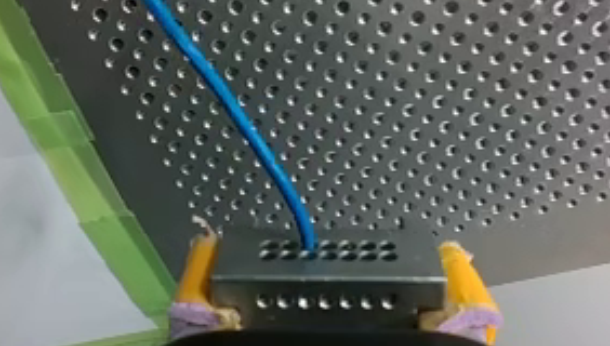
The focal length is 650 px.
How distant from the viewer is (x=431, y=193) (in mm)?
463

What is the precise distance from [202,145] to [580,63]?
0.822ft

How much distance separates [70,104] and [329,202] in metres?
0.189

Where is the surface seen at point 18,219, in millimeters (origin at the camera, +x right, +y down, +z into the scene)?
(-217, 35, 502)

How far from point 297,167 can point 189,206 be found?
8.9 cm

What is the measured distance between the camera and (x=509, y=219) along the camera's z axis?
473mm

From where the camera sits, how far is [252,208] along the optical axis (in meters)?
0.481

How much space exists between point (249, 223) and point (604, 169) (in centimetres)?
25.4

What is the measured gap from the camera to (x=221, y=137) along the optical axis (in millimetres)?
443

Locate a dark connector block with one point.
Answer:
[325,284]

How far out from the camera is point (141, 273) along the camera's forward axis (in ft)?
1.727

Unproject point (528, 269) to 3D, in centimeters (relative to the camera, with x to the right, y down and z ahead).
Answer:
(17.4, 7.5, 50.3)

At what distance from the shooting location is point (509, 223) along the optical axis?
476 millimetres

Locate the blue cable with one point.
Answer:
[217,91]

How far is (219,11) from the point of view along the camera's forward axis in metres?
0.389

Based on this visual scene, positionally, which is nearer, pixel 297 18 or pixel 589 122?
pixel 297 18

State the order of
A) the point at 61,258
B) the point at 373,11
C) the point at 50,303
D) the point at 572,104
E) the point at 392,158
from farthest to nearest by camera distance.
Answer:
the point at 50,303, the point at 61,258, the point at 392,158, the point at 572,104, the point at 373,11

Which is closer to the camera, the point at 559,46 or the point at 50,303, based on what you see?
the point at 559,46

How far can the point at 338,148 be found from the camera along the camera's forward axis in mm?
444
